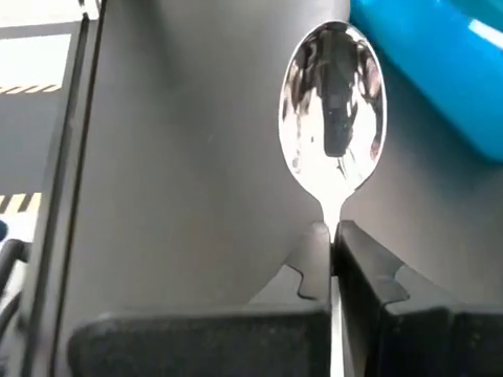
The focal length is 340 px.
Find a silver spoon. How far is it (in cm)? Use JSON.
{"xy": [333, 90], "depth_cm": 11.4}
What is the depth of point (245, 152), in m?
0.22
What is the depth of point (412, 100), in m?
0.24
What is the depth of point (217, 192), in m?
0.21
